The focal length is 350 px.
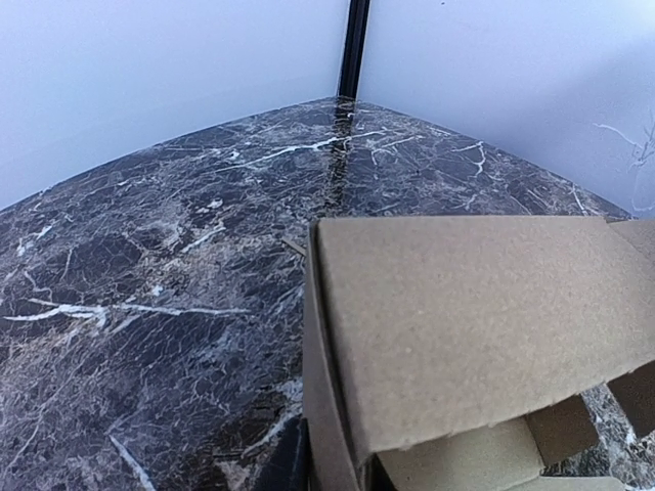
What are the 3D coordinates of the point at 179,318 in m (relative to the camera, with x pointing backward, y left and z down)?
(-0.193, 0.082, 0.042)

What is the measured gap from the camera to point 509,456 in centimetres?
13.2

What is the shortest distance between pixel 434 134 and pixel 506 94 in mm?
176

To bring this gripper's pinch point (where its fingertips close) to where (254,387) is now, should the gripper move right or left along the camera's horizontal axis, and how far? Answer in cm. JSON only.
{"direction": "left", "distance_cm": 3.5}

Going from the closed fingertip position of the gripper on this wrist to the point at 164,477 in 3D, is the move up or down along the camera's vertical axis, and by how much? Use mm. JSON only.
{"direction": "down", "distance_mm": 46}

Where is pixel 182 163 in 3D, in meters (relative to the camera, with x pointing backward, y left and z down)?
(-0.354, 0.147, -0.091)

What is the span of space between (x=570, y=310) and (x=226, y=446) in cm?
14.4

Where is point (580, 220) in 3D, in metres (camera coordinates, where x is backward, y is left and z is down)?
(-0.097, -0.090, -0.009)

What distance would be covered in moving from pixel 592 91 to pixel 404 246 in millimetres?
619

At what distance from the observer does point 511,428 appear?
0.469ft

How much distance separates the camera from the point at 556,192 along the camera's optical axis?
41.6 centimetres

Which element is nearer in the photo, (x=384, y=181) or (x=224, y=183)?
(x=224, y=183)

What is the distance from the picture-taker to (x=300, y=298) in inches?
8.57

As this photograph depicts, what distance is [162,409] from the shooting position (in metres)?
0.146

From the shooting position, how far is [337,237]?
83 mm

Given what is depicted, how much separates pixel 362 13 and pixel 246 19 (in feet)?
0.966

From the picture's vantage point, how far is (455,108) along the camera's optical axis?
60.4 centimetres

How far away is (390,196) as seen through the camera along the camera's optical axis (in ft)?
1.103

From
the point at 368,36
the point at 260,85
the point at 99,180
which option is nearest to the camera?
the point at 99,180

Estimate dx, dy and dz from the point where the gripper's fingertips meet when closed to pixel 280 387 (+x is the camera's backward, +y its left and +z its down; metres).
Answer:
(-0.074, 0.021, 0.016)

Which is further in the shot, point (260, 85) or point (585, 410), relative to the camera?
point (260, 85)

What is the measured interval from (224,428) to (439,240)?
12.8 centimetres

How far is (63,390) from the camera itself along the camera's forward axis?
0.141m

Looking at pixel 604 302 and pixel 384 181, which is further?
pixel 384 181

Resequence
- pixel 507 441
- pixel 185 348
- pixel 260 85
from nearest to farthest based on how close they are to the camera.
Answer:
pixel 507 441
pixel 185 348
pixel 260 85

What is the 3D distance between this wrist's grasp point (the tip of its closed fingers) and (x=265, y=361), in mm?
91

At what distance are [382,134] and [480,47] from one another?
28.5 centimetres
